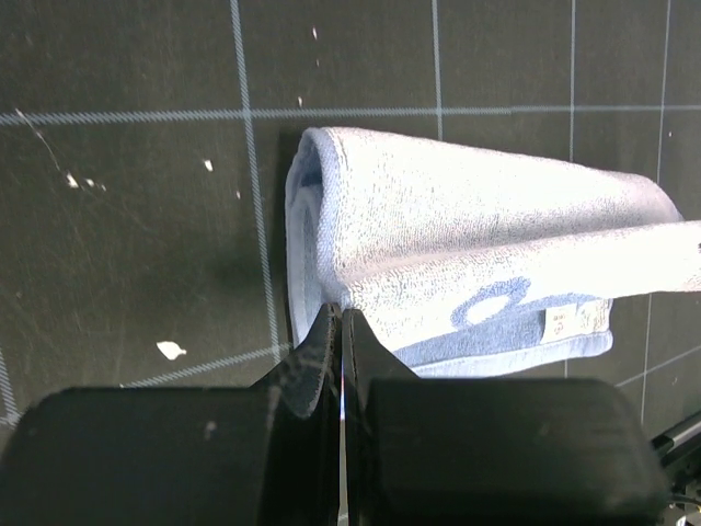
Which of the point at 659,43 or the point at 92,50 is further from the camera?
the point at 659,43

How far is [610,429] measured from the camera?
32 millimetres

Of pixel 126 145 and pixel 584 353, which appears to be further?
pixel 584 353

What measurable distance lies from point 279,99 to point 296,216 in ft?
0.174

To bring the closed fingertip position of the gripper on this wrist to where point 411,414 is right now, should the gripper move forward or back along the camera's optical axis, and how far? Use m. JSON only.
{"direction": "back", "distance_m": 0.116}

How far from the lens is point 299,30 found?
0.190 m

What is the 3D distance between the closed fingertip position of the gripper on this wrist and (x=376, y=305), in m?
0.013

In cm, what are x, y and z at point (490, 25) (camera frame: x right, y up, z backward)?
(7.7, 13.4, -23.8)

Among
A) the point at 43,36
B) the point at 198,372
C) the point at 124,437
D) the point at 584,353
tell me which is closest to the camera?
the point at 124,437

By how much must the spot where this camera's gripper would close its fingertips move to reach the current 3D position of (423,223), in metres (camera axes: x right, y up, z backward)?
(0.034, 0.036, -0.032)

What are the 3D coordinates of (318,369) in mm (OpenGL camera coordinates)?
(-7, -22, -90)

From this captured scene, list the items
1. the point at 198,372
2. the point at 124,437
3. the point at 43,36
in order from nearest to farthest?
the point at 124,437 → the point at 43,36 → the point at 198,372

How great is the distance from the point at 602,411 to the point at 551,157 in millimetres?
277

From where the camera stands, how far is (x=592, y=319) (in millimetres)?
290

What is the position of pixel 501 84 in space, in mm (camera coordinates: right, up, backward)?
(87, 104, -247)

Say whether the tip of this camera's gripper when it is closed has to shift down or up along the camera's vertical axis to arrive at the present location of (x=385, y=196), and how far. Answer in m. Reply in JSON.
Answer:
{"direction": "up", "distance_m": 0.045}

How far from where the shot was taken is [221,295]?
0.191m

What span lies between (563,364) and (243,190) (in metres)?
0.258

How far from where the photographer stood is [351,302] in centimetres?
14.9

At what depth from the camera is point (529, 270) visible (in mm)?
182

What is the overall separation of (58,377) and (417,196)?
160mm

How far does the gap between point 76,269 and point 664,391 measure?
0.463m

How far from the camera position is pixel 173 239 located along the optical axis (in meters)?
0.179

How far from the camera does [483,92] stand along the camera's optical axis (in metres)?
0.242

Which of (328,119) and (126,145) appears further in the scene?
(328,119)

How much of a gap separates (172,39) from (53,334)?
124 millimetres

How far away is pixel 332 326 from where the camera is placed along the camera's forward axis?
0.123 m
